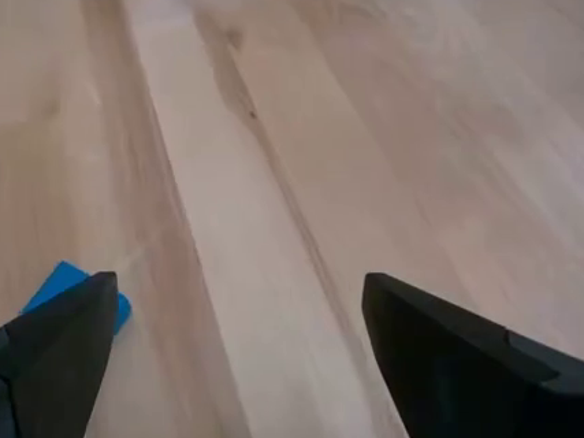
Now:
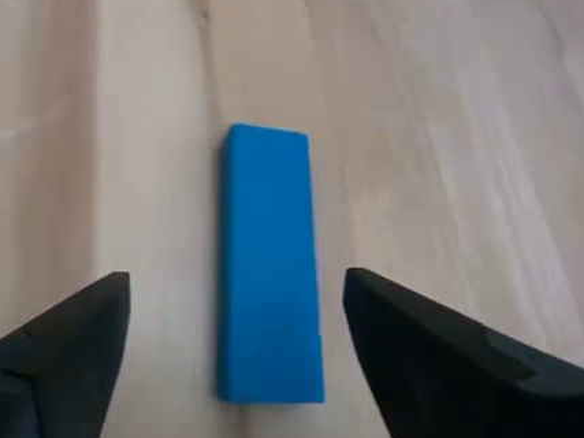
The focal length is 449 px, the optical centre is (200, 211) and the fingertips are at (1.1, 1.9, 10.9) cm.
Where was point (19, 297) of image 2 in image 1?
[171, 407]
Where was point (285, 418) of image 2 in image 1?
out of view
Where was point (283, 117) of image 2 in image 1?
[353, 180]
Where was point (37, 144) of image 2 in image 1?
[149, 266]
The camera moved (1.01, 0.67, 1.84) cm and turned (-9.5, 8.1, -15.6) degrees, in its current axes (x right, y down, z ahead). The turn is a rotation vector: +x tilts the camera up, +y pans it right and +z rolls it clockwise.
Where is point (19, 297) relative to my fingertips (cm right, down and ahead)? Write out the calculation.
Match in image 1: (171, 407)
Lens distortion: small
With the camera's turn undone = (171, 407) rotated by (9.5, -8.1, 15.6) degrees = (69, 306)
Disparity in x = 69 - 19 = 50 px
Pixels from centre = 69 - 200 = -131 px
Depth = (focal length * move right - pixels from centre * move ahead) / disparity = (449 * 1.01 - (-131) * 1.84) / 50 = (453.49 - (-241.04)) / 50 = 694.53 / 50 = 13.9 cm
Right of the camera = (x - centre x) * depth / focal length = (19 - 200) * 13.9 / 449 = -5.6 cm
Down from the camera = (y - centre y) * depth / focal length = (297 - 211) * 13.9 / 449 = 2.7 cm
Offset = (right, down, depth) - fingertips = (-5.6, 2.7, 13.9) - (1.1, 1.9, 10.9) = (-6.7, 0.8, 3.0) cm
Between the fingers? no
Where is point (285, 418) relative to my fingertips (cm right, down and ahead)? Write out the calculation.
Match in image 1: out of view, so can't triangulate
Depth by eye ≈ 13.8 cm
Right of the camera = (x - centre x) * depth / focal length = (285 - 200) * 13.8 / 449 = 2.6 cm
Down from the camera = (y - centre y) * depth / focal length = (418 - 211) * 13.8 / 449 = 6.4 cm
Offset = (right, down, depth) - fingertips = (2.6, 6.4, 13.8) - (1.1, 1.9, 10.9) = (1.5, 4.5, 2.9) cm
Between the fingers? no
